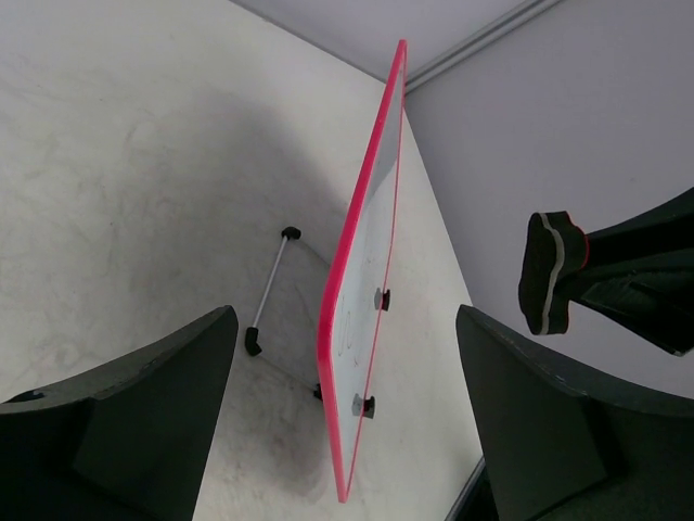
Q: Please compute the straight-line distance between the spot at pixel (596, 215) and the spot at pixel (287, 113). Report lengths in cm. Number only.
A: 59.8
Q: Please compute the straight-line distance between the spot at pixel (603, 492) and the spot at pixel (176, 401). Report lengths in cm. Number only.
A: 8.9
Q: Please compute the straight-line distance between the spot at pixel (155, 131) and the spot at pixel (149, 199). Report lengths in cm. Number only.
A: 6.9
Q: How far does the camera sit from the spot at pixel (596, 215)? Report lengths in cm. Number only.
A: 78.3
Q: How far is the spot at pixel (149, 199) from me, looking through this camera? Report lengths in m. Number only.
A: 0.343
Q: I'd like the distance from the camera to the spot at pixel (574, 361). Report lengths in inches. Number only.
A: 3.8
